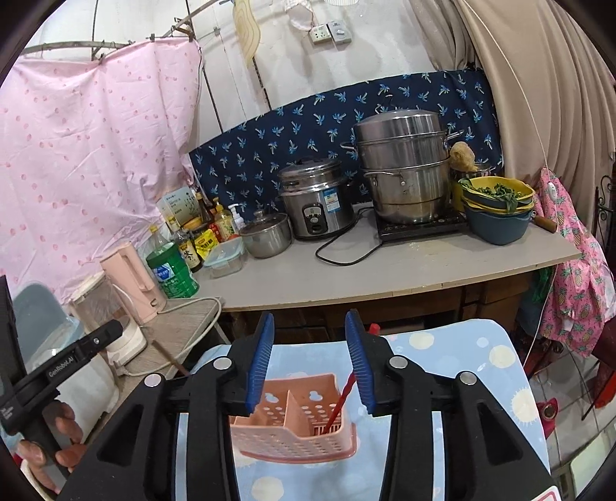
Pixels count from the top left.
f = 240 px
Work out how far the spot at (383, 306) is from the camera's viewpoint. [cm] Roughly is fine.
Approx. 63cm

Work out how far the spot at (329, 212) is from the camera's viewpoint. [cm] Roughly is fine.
Approx. 78cm

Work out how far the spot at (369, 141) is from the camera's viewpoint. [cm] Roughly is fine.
Approx. 58cm

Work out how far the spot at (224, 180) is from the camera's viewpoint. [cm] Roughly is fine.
Approx. 110cm

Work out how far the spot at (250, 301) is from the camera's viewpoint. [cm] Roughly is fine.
Approx. 62cm

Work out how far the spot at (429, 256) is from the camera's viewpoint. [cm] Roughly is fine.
Approx. 57cm

